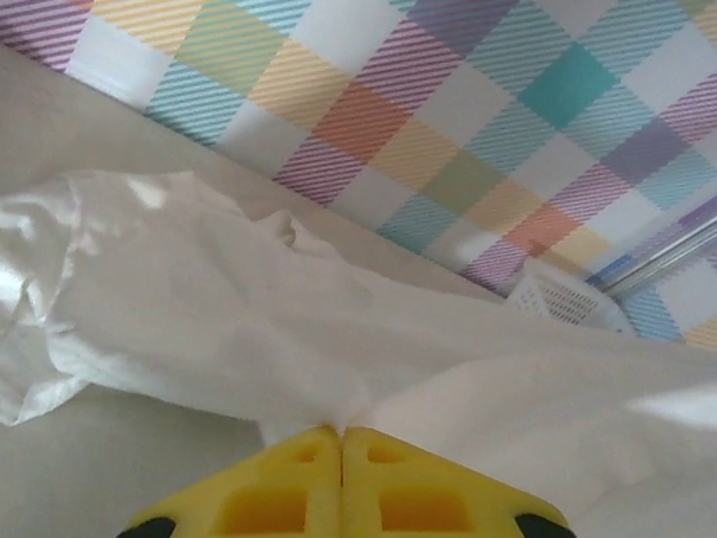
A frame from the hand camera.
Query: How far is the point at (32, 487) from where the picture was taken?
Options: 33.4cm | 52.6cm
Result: 33.4cm
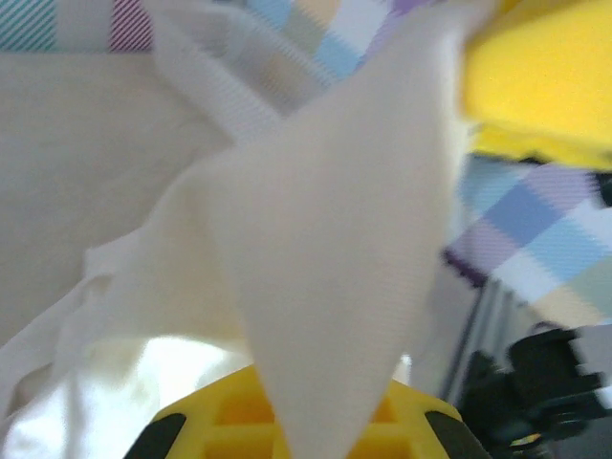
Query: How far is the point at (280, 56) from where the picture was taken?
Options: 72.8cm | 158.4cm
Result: 72.8cm
